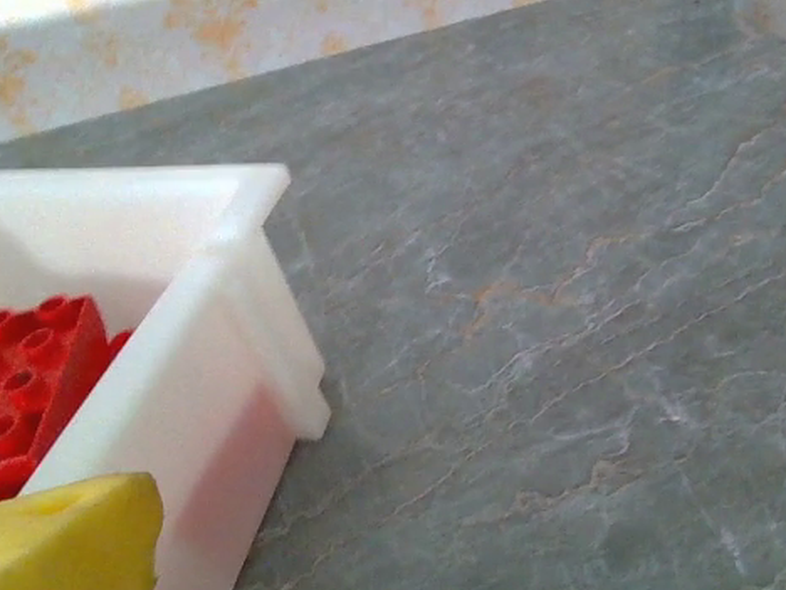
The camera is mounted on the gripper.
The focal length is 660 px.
Q1. How far do I shift left or right to line up with the longer red lego located at (36, 362) (millimetres)? Use a full sentence.
A1. The lateral shift required before the jaws line up with the longer red lego located at (36, 362) is 128 mm to the left.

Q2. How far ahead, along the approach direction, is the longer red lego located at (36, 362) from the gripper fingers (millimetres)? Use a full sentence.
A2. The fingertips would draw level with the longer red lego located at (36, 362) after a forward move of 83 mm.

